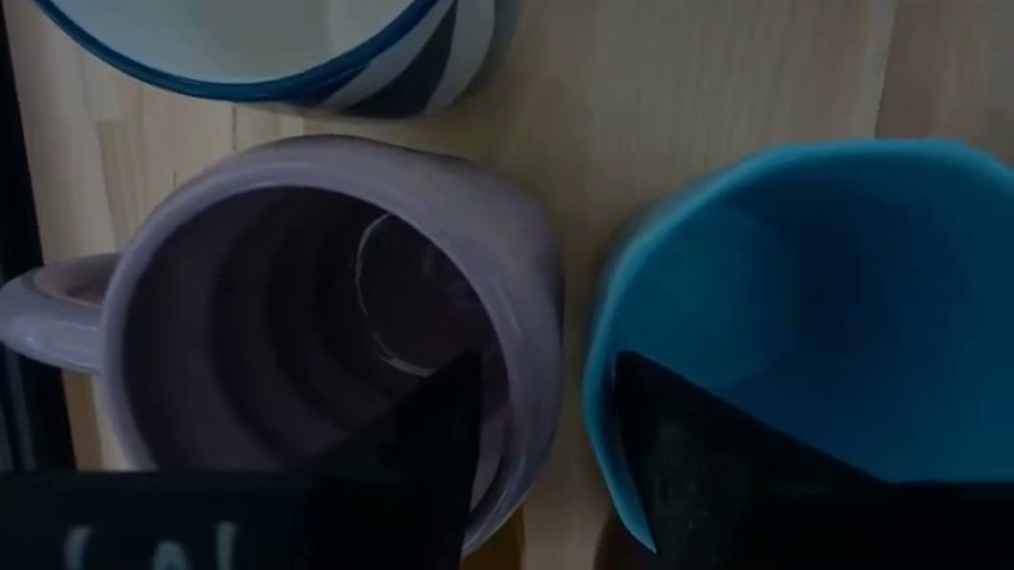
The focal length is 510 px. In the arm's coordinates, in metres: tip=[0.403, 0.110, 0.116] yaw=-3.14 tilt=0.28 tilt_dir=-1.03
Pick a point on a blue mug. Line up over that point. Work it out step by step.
Blue mug: pixel (808, 282)
Where the gripper would land: (558, 379)
Offset right in the picture ≈ 0.078 m
Offset up in the picture ≈ 0.014 m
Picture right, in the arm's axes = (cos(yaw), sin(yaw)) = (cos(-3.14), sin(-3.14)) = (-1.000, -0.002)
Picture up, in the arm's axes = (-sin(yaw), cos(yaw)) = (0.002, -1.000)
Move = offset right × picture right + offset up × picture up = 0.078 × (-1.000, -0.002) + 0.014 × (0.002, -1.000) = (-0.078, -0.014) m
Target = tip + move = (0.403, 0.110) + (-0.078, -0.014) = (0.325, 0.096) m
Distance to move = √((-0.078)² + (-0.014)²) = 0.079 m
Lined up already (within 0.02 m)? 0.079 ≥ 0.02, so no
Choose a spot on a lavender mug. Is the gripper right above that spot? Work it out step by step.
Lavender mug: pixel (241, 298)
Where the gripper would land: (558, 379)
Offset right in the picture ≈ -0.069 m
Offset up in the picture ≈ 0.017 m
Picture right, in the arm's axes = (cos(yaw), sin(yaw)) = (cos(-3.14), sin(-3.14)) = (-1.000, -0.002)
Picture up, in the arm's axes = (-sin(yaw), cos(yaw)) = (0.002, -1.000)
Move = offset right × picture right + offset up × picture up = -0.069 × (-1.000, -0.002) + 0.017 × (0.002, -1.000) = (0.069, -0.017) m
Target = tip + move = (0.403, 0.110) + (0.069, -0.017) = (0.472, 0.093) m
Distance to move = √(0.069² + (-0.017)²) = 0.071 m
Lined up (within 0.02 m)? 0.071 ≥ 0.02, so no
